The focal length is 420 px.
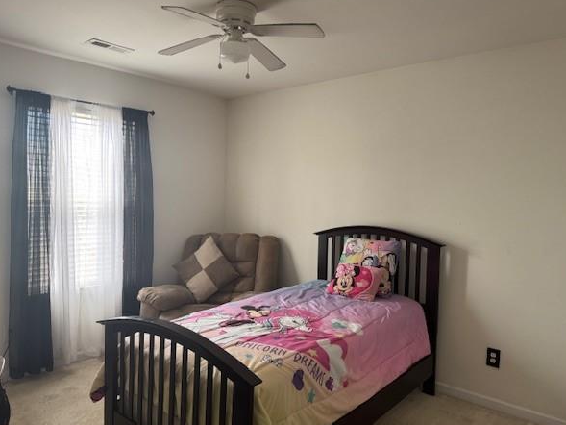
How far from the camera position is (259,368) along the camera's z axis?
1874 millimetres

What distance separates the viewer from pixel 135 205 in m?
3.88

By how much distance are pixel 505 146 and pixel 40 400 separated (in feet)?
12.2

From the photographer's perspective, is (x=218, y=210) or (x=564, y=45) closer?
(x=564, y=45)

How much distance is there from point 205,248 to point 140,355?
2025mm

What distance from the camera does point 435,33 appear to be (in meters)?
2.71

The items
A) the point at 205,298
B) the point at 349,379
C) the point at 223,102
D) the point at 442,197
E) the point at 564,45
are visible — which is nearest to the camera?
the point at 349,379

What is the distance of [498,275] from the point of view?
9.80ft

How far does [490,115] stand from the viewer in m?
3.00

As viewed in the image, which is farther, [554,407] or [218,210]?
[218,210]

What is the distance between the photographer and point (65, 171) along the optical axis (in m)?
3.41

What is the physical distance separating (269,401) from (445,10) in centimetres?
225

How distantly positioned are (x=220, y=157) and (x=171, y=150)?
0.65m

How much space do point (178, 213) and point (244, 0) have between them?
98.2 inches

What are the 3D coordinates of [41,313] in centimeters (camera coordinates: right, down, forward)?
(-189, 79, 328)

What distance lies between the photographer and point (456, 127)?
3156 millimetres

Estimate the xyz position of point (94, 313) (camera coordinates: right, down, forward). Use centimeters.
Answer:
(-165, 89, 368)

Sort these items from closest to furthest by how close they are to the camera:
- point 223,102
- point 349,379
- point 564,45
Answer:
1. point 349,379
2. point 564,45
3. point 223,102

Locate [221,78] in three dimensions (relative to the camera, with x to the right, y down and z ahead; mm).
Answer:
(-572, -1248, 3917)

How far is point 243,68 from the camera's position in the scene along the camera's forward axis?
3.58 meters

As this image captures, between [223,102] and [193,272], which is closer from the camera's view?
[193,272]

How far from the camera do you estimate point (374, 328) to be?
8.41 feet

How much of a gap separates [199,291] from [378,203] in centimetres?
179
